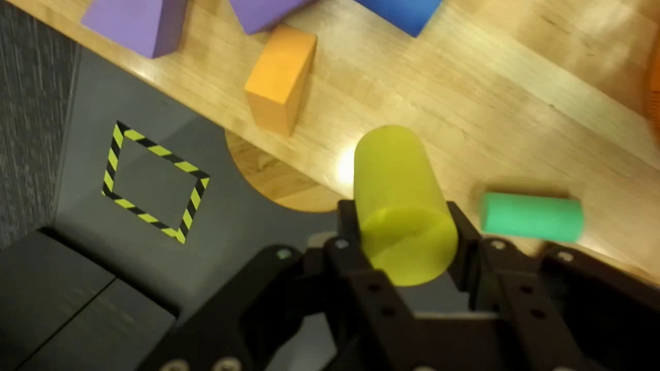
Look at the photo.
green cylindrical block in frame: yes
